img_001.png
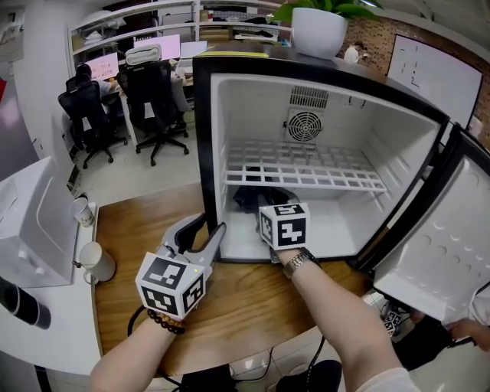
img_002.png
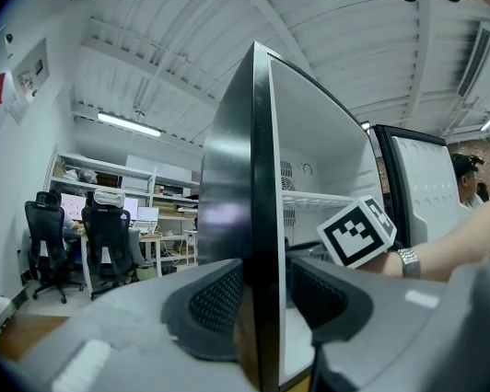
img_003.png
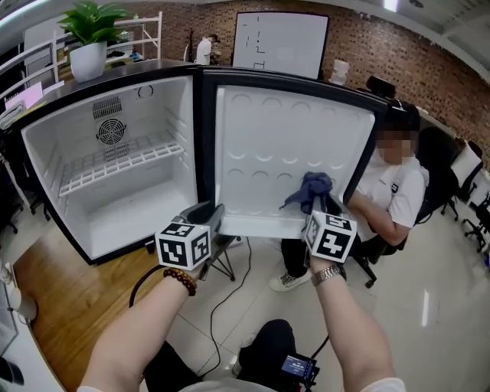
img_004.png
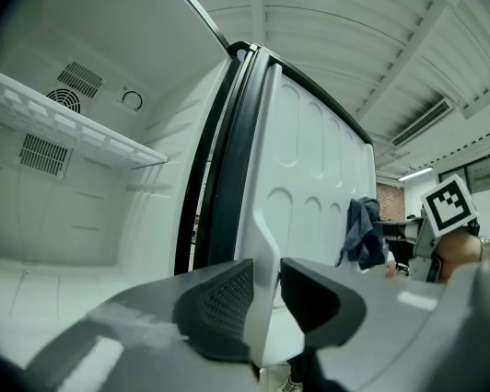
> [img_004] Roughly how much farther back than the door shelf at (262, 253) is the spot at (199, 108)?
~4.1 centimeters.
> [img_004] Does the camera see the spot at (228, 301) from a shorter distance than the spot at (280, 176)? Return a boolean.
True
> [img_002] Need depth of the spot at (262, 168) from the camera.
~10.8 centimeters.
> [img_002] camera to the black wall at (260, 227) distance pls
~10.3 centimeters.
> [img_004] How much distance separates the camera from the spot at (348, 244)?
~20.0 centimeters.
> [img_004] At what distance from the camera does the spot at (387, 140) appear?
~196.2 centimeters.
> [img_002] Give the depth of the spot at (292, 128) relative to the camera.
~30.9 centimeters.
